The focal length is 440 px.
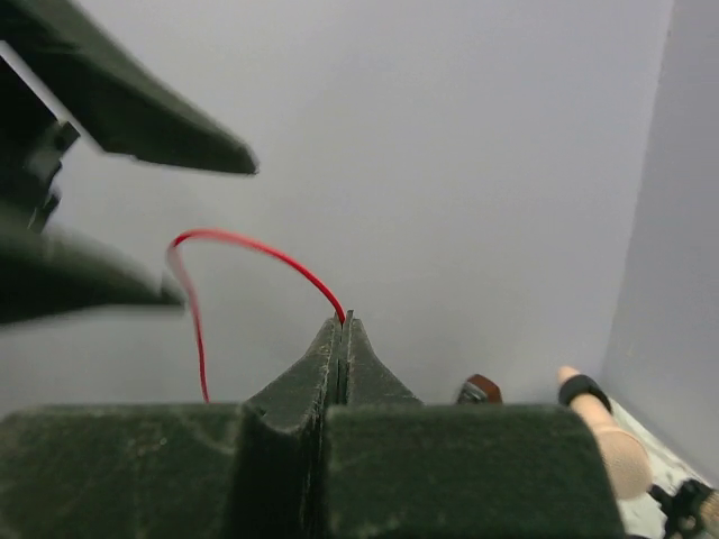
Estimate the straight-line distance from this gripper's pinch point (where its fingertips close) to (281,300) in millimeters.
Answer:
408

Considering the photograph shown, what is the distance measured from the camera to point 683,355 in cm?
61.5

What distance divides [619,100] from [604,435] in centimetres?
43.0

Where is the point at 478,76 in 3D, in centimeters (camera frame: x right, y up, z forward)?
(13.0, 22.0, 49.4)

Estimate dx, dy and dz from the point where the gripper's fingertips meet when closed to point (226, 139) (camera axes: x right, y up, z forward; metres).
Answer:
(-0.041, 0.065, 0.002)

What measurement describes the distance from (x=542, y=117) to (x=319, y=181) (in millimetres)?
286

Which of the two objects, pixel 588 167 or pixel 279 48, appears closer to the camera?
pixel 279 48

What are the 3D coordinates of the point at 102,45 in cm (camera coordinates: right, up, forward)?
(-8.3, 7.2, 13.9)

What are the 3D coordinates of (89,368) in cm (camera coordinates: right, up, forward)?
(-32.3, -11.5, 51.6)

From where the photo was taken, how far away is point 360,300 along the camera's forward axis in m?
0.577

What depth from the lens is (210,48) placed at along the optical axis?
0.414 m

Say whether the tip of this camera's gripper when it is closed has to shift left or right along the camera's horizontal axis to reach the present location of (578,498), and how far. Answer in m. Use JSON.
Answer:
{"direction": "right", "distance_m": 0.021}

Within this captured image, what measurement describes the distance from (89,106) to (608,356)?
0.830m

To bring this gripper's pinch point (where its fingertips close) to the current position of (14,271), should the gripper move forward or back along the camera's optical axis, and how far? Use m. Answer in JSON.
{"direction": "back", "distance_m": 0.020}

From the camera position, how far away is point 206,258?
49.7cm

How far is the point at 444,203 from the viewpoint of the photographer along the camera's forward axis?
1.807ft

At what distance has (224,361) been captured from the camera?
56.1 centimetres

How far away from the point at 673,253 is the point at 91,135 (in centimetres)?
68.1

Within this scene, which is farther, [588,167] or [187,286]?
[588,167]

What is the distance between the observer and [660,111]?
568mm

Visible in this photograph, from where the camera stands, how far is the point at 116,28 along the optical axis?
391mm

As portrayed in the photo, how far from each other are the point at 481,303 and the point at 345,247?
8.97 inches

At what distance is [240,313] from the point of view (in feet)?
1.768

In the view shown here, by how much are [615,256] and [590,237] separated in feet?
0.222

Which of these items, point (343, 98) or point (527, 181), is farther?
point (527, 181)

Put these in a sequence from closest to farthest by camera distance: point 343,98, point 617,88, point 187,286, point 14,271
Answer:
1. point 14,271
2. point 343,98
3. point 187,286
4. point 617,88

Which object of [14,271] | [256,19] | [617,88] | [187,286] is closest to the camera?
[14,271]
